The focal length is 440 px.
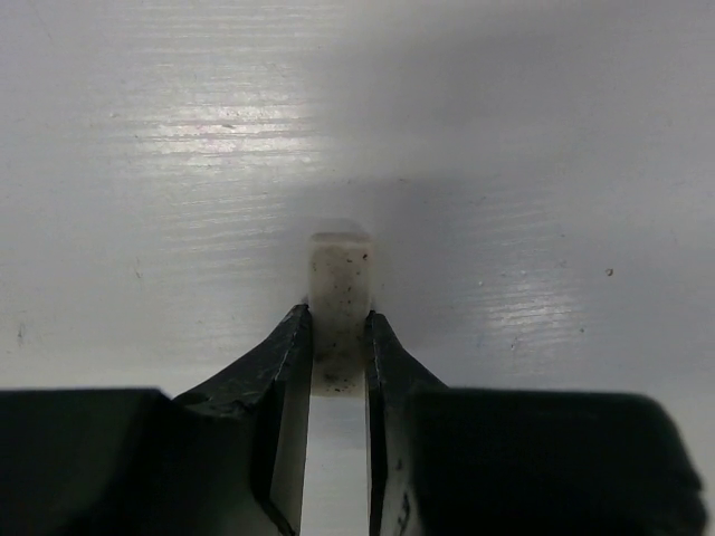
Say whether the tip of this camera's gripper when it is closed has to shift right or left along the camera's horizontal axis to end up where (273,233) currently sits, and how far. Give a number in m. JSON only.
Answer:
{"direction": "left", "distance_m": 0.021}

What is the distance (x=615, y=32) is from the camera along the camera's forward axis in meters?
0.124

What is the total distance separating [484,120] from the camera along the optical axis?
0.131 meters

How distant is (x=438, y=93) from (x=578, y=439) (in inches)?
4.57

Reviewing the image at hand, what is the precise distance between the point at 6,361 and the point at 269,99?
132 millimetres

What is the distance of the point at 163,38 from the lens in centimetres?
12.3

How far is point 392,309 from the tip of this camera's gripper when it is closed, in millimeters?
18

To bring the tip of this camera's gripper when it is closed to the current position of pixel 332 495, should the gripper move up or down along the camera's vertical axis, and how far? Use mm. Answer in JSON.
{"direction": "down", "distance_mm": 71}

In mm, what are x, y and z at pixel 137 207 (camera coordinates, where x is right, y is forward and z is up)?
(-69, 138, 21)

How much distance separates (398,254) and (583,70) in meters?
0.077

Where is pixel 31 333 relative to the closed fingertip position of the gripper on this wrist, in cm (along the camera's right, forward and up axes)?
(-10.8, 0.2, -0.5)

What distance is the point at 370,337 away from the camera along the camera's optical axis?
4.73 inches

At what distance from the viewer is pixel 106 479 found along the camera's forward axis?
0.030 meters

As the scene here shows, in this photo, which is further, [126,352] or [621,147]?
[126,352]

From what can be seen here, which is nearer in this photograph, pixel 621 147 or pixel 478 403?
pixel 478 403

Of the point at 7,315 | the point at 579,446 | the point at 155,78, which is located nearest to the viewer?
the point at 579,446

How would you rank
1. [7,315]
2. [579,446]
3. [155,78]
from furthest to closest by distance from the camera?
[7,315] → [155,78] → [579,446]

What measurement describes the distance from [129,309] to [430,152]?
0.113 metres

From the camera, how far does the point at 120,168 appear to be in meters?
0.134

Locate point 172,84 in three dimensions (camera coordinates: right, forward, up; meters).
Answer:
(-0.054, 0.127, 0.055)

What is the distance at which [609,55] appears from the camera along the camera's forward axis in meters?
0.125

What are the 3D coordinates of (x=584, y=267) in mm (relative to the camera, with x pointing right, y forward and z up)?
(76, 146, 2)

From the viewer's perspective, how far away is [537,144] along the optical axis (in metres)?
0.133

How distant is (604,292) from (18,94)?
0.637ft

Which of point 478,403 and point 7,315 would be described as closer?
point 478,403

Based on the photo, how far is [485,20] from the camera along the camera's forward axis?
0.122m

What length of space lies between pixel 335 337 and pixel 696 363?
0.435 feet
